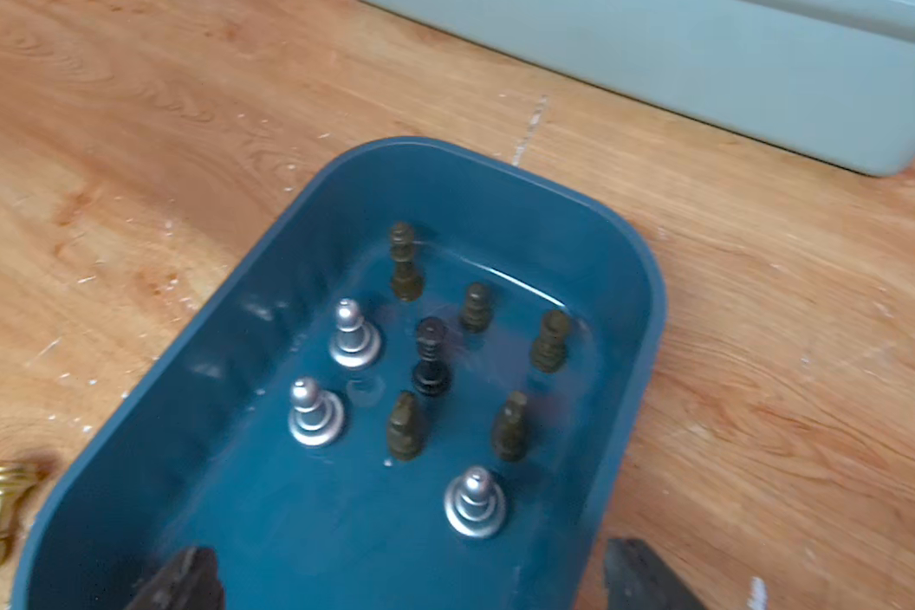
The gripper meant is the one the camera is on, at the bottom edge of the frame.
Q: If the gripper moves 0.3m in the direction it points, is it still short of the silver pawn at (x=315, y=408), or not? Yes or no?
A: no
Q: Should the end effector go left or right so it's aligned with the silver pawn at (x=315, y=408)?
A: left
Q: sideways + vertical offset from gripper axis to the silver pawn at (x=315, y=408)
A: 0.043m to the left and 0.088m down
